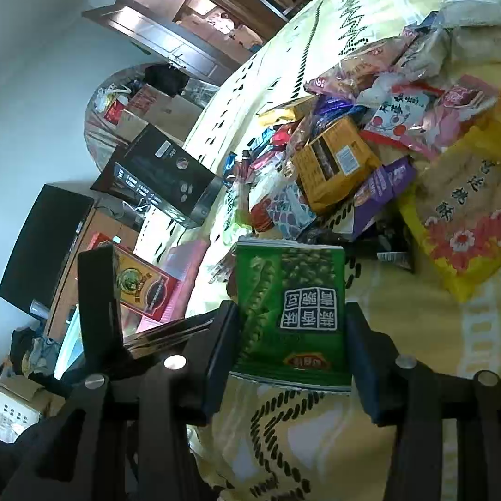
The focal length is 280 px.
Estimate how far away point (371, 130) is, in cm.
21.9
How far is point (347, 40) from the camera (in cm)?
41.1
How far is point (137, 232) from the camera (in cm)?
149.2
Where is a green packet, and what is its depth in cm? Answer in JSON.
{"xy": [288, 284], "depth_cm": 11.6}
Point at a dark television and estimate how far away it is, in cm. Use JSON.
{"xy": [57, 215], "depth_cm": 135.5}
